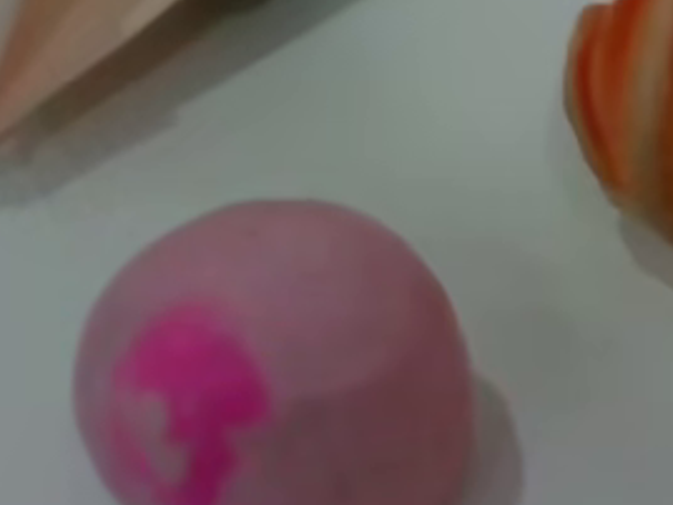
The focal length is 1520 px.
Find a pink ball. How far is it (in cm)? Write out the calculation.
Pixel: (274, 388)
Opposite edges: (76, 389), (470, 389)
Span in the image = 470 - 76 = 394 px
Real span ≈ 6.2 cm
Depth = focal length · real span / span in the image = 1520 · 6.2 / 394 = 23.9 cm
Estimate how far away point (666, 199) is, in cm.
26.3
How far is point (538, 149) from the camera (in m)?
0.301
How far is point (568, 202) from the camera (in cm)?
29.0
